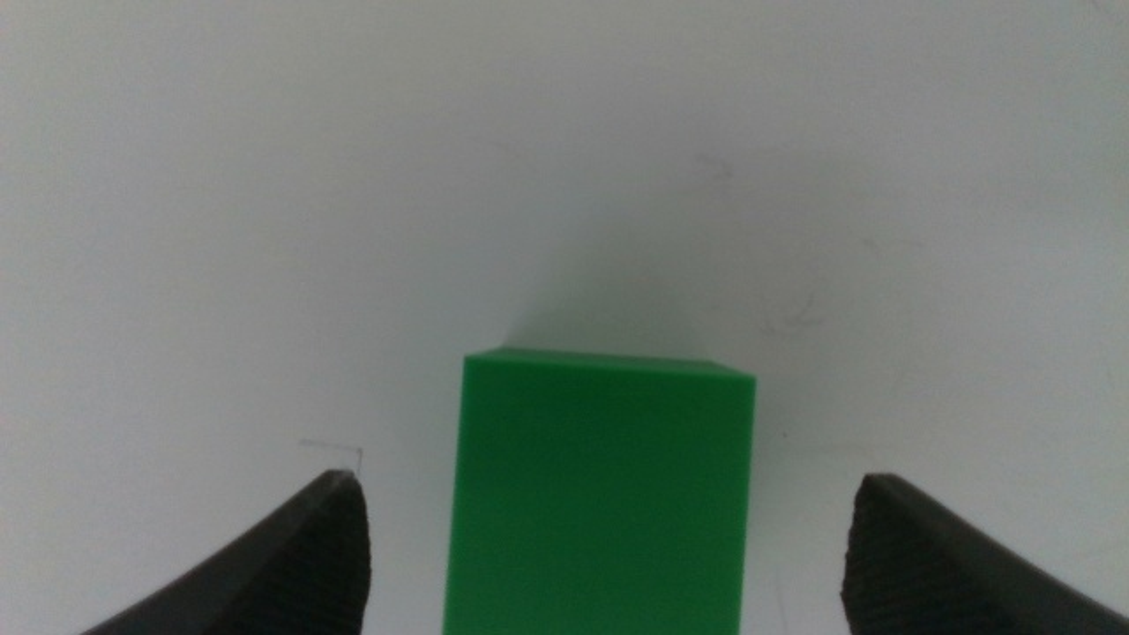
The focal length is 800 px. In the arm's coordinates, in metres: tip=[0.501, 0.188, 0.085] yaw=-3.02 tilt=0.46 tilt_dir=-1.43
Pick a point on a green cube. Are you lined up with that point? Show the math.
Green cube: at (602, 491)
Where the gripper would land: (599, 524)
Error right in the picture ≈ 0.000 m
Error up in the picture ≈ 0.006 m
Picture right, in the arm's axes = (cos(yaw), sin(yaw)) = (cos(-3.02), sin(-3.02)) = (-0.993, -0.121)
Picture up, in the arm's axes = (-sin(yaw), cos(yaw)) = (0.121, -0.993)
Move = error right × picture right + error up × picture up = 0.000 × (-0.993, -0.121) + 0.006 × (0.121, -0.993) = (0.001, -0.006) m
New position = tip + move = (0.501, 0.188) + (0.001, -0.006) = (0.502, 0.182) m
Length of the move = √(0.001² + (-0.006)²) = 0.006 m
Lined up (within 0.02 m)? 0.006 < 0.02, so yes
